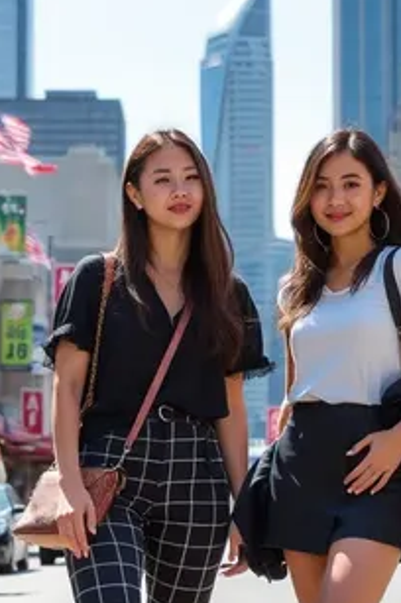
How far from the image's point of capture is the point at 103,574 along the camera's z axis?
197 inches

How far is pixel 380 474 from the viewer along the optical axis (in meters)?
5.02

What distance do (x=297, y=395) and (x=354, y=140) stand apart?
2.29 ft

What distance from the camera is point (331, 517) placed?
16.7 ft

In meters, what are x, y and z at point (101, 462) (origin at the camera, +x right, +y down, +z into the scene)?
(-0.25, 0.40, 5.16)

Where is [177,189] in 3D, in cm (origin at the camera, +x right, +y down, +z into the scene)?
(-6, -29, 536)

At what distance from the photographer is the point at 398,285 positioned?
17.2 ft

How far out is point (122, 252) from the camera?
5.39 metres

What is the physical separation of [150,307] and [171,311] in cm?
9

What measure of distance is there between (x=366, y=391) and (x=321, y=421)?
5.3 inches

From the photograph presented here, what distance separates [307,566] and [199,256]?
0.88m

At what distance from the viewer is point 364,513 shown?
501cm

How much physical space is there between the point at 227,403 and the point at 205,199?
1.79 ft

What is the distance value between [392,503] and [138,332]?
2.55ft

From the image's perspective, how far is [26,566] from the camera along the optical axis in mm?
33345

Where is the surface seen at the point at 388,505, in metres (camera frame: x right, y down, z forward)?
(0.46, 0.50, 5.04)

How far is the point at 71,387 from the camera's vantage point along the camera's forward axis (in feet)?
17.0

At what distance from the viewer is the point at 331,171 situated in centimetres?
542
